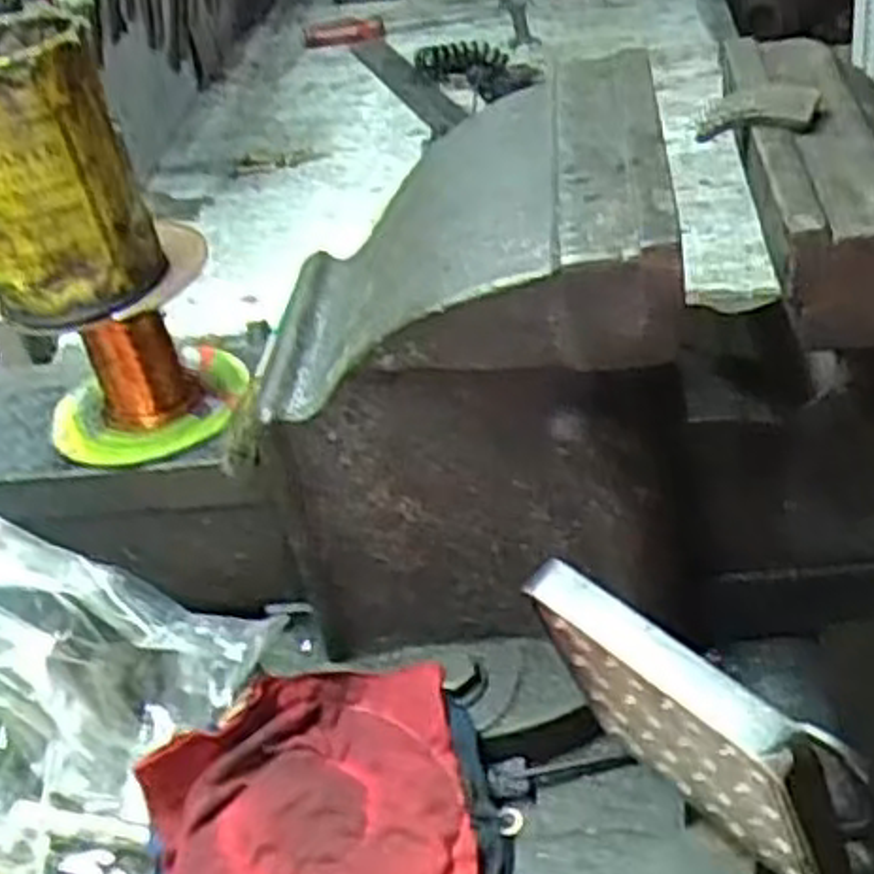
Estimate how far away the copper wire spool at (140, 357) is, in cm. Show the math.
Edge pixels: (160, 219), (160, 461)
Physical span ~ 11.7 cm
Apparent span = 461 - 219 = 242 px
Focal length ~ 1180 px
Distance from the camera = focal length * physical span / apparent span = 1180 * 11.7 / 242 = 57.0 cm
